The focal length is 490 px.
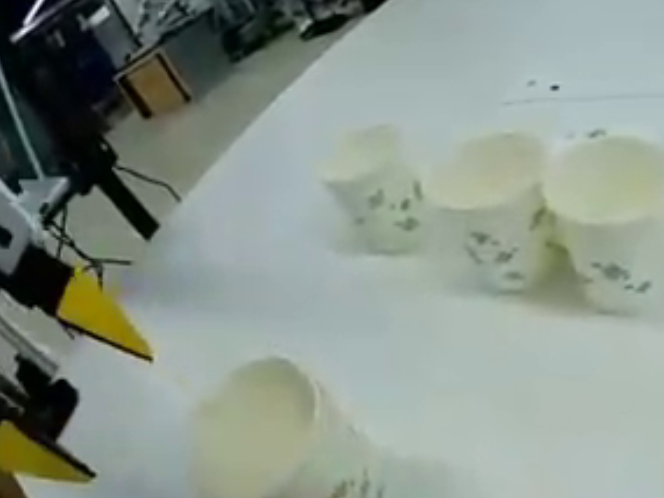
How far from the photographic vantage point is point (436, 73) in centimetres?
62.1

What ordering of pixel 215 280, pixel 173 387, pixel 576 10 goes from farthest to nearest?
pixel 576 10 → pixel 215 280 → pixel 173 387

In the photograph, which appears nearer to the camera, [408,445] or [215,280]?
[408,445]

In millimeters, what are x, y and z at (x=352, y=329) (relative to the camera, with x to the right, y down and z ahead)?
(15, 58, 347)

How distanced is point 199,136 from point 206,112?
0.516 m

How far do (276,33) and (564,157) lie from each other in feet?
16.711

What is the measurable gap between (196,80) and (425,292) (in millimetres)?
4558

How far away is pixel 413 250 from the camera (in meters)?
0.379

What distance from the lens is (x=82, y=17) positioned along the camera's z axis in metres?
4.822

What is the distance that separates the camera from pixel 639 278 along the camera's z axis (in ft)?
0.732

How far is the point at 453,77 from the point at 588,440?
49.9cm

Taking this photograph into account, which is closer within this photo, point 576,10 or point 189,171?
point 576,10

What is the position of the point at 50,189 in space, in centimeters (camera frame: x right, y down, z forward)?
(-35.5, -7.7, 53.7)

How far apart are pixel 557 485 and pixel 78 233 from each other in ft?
12.641

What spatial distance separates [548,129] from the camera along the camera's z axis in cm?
41.2

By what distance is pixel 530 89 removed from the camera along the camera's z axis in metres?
0.483

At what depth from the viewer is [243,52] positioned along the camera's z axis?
472.5 centimetres

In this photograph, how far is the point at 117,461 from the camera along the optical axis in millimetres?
370

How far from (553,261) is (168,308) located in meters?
0.385

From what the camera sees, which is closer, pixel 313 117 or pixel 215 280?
pixel 215 280

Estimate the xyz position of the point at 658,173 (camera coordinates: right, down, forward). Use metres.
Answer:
(0.163, -0.041, 0.206)

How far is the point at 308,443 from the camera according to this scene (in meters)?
0.189

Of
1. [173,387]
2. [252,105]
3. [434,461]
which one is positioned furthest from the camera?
[252,105]
